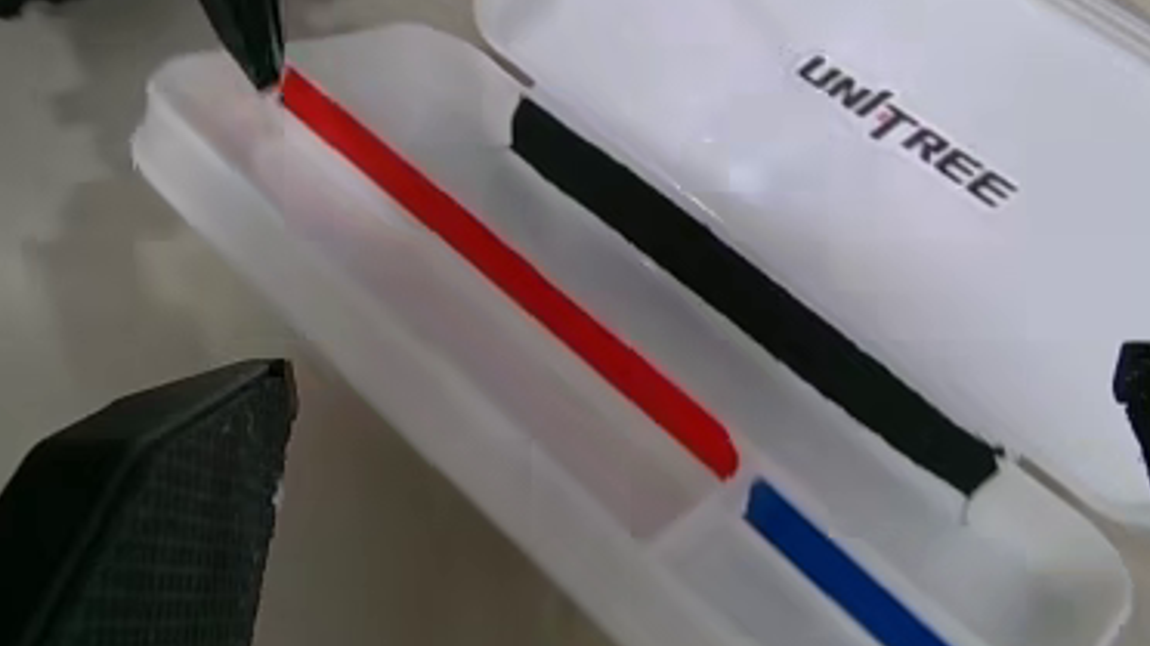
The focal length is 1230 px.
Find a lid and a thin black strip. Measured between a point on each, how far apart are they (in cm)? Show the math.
Lid: at (996, 180), depth: about 23.6 cm
Thin black strip: at (573, 165), depth: about 27.4 cm
Difference across the image: about 8.3 cm
Depth difference = 27.4 - 23.6 = 3.8 cm
Total distance = sqrt(difference across the image^2 + depth difference^2) = sqrt(8.3^2 + 3.8^2) = 9.1 cm
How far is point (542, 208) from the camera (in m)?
0.283
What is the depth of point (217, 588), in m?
0.084
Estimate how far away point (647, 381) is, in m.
0.250
